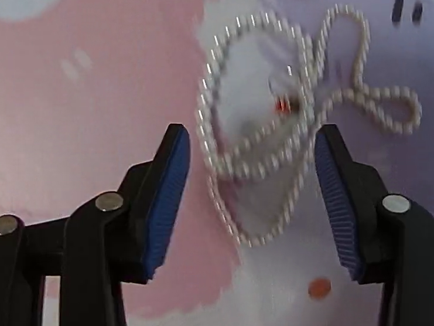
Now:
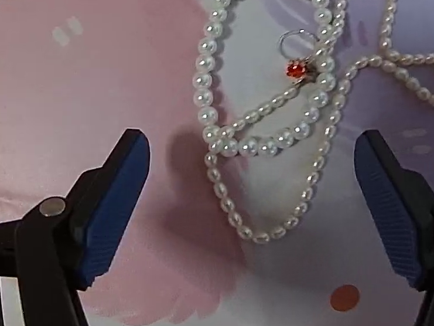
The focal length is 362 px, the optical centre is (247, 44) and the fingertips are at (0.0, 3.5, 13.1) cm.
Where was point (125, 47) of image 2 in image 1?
[132, 82]
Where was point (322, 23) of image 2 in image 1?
[305, 62]
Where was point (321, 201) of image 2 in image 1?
[300, 212]
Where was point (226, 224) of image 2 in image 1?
[224, 231]
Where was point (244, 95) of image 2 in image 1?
[238, 127]
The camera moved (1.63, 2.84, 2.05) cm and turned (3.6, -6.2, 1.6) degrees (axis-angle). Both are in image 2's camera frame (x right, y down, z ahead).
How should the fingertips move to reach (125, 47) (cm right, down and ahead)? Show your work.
Same point in image 1: (132, 82)
Lens distortion: small
Without the rotation = (132, 82) rotated by (-3.6, 6.2, -1.6) degrees = (174, 106)
Disparity in y = 106 - 47 = 59 px
Pixels from centre = 106 - 44 = 62 px
Depth = (focal length · move down - pixels from centre · move ahead) / disparity = (362 · 2.84 - 62 · 2.05) / 59 = (1028.08 - 127.1) / 59 = 900.98 / 59 = 15.3 cm
Right of the camera ≈ -5.4 cm
Down from the camera ≈ 0.1 cm
From the fingertips = (right, down, depth) - fingertips = (-5.4, 0.1, 15.3) - (0.0, 3.5, 13.1) = (-5.4, -3.4, 2.2) cm
Between the fingers? no
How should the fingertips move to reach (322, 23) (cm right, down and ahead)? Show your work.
Same point in image 1: (305, 62)
Lens distortion: small
Without the rotation = (305, 62) rotated by (-3.6, 6.2, -1.6) degrees = (347, 83)
Disparity in y = 83 - 23 = 60 px
Pixels from centre = 83 - 44 = 39 px
Depth = (focal length · move down - pixels from centre · move ahead) / disparity = (362 · 2.84 - 39 · 2.05) / 60 = (1028.08 - 79.95) / 60 = 948.13 / 60 = 15.8 cm
Right of the camera = (x - centre x) · depth / focal length = (322 - 247) · 15.8 / 362 = 3.3 cm
Down from the camera = (y - centre y) · depth / focal length = (23 - 44) · 15.8 / 362 = -0.9 cm
From the fingertips = (right, down, depth) - fingertips = (3.3, -0.9, 15.8) - (0.0, 3.5, 13.1) = (3.3, -4.4, 2.7) cm
Between the fingers? no
